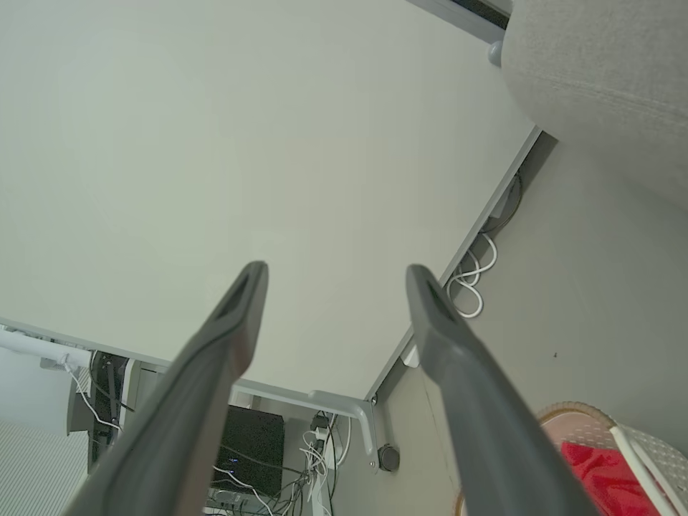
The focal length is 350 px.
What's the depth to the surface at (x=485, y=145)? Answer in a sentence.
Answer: The camera sees the surface at (x=485, y=145) at a depth of 70.3 centimeters.
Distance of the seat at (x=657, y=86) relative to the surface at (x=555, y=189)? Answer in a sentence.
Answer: The vector from the surface at (x=555, y=189) to the seat at (x=657, y=86) has a length of 56.2 centimeters.
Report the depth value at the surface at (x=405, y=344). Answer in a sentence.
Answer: The surface at (x=405, y=344) appears at a camera distance of 95.0 centimeters.
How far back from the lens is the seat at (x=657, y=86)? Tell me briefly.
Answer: The seat at (x=657, y=86) sits 19.0 centimeters from the camera.
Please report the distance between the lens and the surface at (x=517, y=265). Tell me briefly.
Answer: The camera depth at the surface at (x=517, y=265) is 73.4 centimeters.
